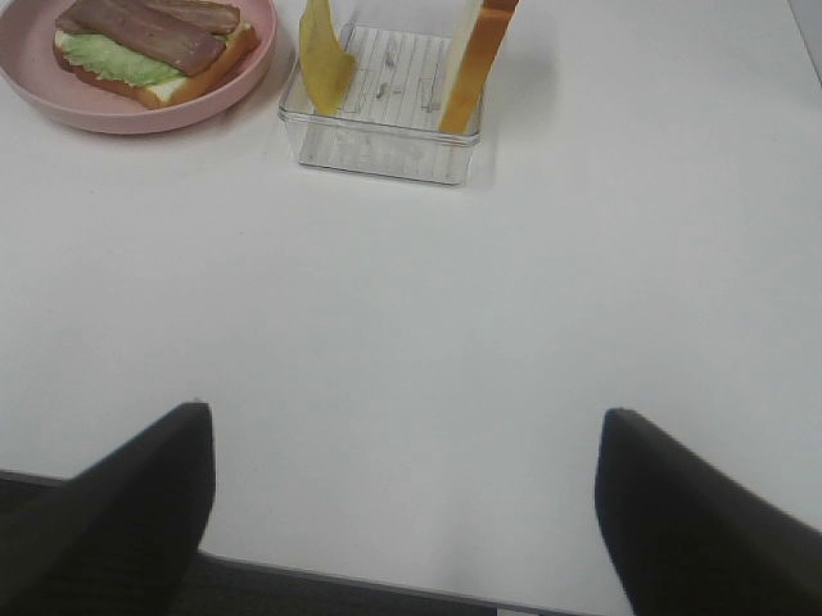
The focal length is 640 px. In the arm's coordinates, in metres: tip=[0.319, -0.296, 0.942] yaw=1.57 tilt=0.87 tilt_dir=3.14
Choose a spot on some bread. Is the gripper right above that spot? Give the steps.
Bread: at (477, 59)
Going straight down, the gripper lands at: (401, 567)
Error right in the image ≈ 0.048 m
Error up in the image ≈ 0.294 m
Image right, in the arm's axes = (cos(yaw), sin(yaw)) = (cos(1.57), sin(1.57)) = (0.001, 1.000)
Image up, in the arm's axes = (-sin(yaw), cos(yaw)) = (-1.000, 0.001)
Move = error right * image right + error up * image up = 0.048 * (0.001, 1.000) + 0.294 * (-1.000, 0.001) = (-0.294, 0.048) m
New position = tip + move = (0.319, -0.296) + (-0.294, 0.048) = (0.025, -0.248) m
Distance to move = sqrt((-0.294)^2 + 0.048^2) = 0.298 m
Lined up (within 0.02 m)? 0.298 >= 0.02, so no
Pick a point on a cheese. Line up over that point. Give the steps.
Cheese: at (323, 59)
Going straight down, the gripper lands at: (401, 567)
Error right in the image ≈ -0.056 m
Error up in the image ≈ 0.341 m
Image right, in the arm's axes = (cos(yaw), sin(yaw)) = (cos(1.57), sin(1.57)) = (0.001, 1.000)
Image up, in the arm's axes = (-sin(yaw), cos(yaw)) = (-1.000, 0.001)
Move = error right * image right + error up * image up = -0.056 * (0.001, 1.000) + 0.341 * (-1.000, 0.001) = (-0.341, -0.056) m
New position = tip + move = (0.319, -0.296) + (-0.341, -0.056) = (-0.022, -0.352) m
Distance to move = sqrt((-0.341)^2 + (-0.056)^2) = 0.346 m
Lined up already (within 0.02 m)? 0.346 >= 0.02, so no
